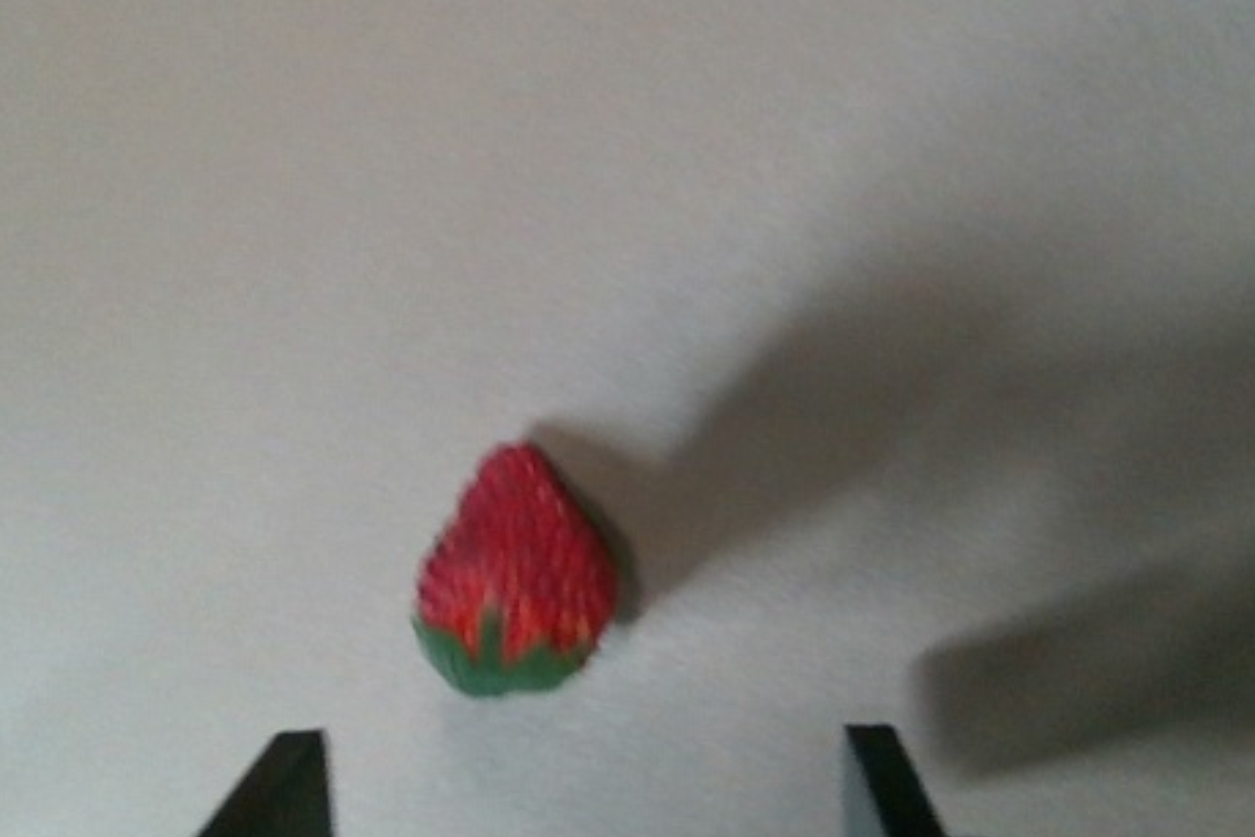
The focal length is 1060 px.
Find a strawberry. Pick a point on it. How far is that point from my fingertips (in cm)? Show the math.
Where the fingertips would meet: pixel (588, 761), depth ~ 16.4 cm
Strawberry: pixel (520, 583), depth ~ 16.3 cm
Ahead = object depth - fingertip depth = 16.3 - 16.4 = -0.1 cm
Right of the fingertips ~ -1.0 cm
Down from the fingertips ~ -2.8 cm
Total distance = sqrt(ahead**2 + right**2 + down**2) = sqrt((-0.1)**2 + (-1.0)**2 + (-2.8)**2) = 3.0 cm
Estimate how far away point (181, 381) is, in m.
0.222
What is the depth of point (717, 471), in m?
0.162
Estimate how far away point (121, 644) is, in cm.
26.3
